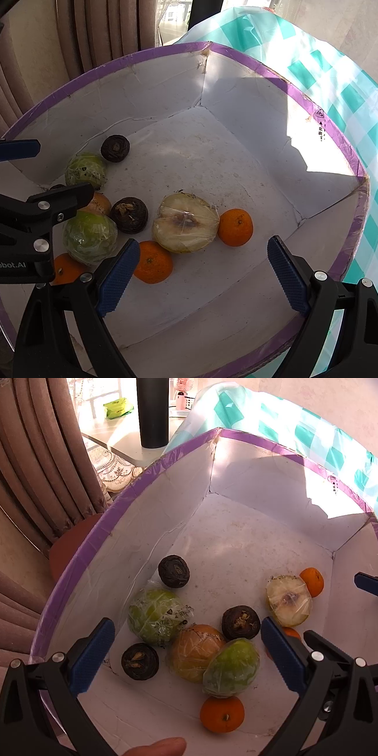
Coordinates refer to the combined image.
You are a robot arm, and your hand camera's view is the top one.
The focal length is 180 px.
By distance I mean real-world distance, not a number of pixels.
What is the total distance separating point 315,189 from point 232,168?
0.109 m

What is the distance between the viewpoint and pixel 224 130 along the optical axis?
0.254 m

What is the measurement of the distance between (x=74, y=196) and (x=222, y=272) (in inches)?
6.11

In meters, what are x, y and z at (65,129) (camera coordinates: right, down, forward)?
(-0.155, -0.073, 0.175)

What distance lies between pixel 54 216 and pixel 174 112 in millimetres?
236

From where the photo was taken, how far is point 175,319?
149 mm

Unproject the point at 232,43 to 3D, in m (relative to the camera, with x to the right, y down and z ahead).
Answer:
(0.058, -0.216, 0.194)

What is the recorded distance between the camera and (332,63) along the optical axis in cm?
24.3

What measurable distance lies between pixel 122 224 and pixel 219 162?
0.142 metres

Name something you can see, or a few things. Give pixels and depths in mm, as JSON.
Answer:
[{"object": "tangerine", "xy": [153, 262], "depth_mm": 146}, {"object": "wrapped cut fruit", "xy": [185, 223], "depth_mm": 167}, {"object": "white box", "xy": [262, 96], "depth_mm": 176}]

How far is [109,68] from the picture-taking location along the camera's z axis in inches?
6.09

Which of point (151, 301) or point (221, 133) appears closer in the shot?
point (151, 301)

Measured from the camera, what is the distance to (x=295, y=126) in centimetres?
16.0

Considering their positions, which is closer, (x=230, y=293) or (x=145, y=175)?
(x=230, y=293)

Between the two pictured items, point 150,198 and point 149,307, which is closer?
point 149,307

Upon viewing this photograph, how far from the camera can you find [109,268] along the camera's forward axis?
79 mm

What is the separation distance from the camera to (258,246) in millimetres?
185

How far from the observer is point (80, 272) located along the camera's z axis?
0.143 m
